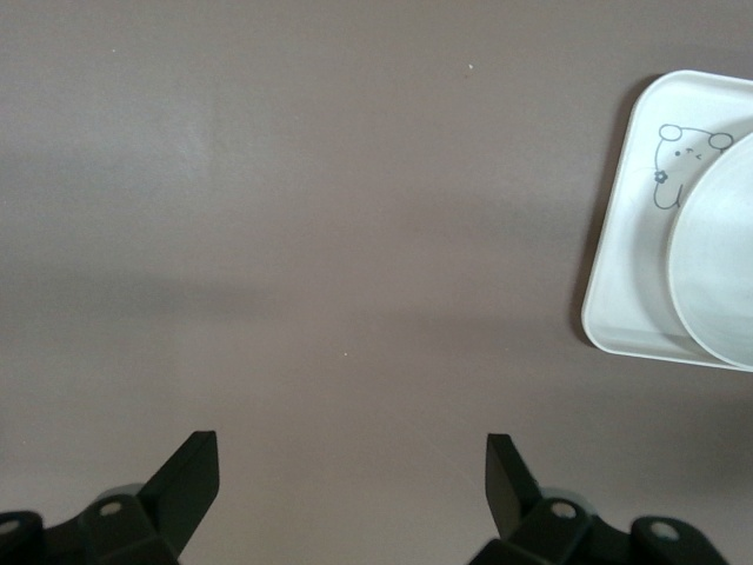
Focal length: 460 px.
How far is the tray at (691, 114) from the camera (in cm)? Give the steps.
Actual size ≈ 22.9 cm
Edge pixels: (659, 358), (676, 71)
Size in pixels = √((676 − 659)² + (358 − 71)²) = 288 px
Distance = focal length × actual size ÷ size in pixels = 460 × 22.9 ÷ 288 = 36.6 cm
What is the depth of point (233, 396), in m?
0.390
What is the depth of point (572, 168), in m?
0.357
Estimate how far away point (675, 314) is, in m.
0.383
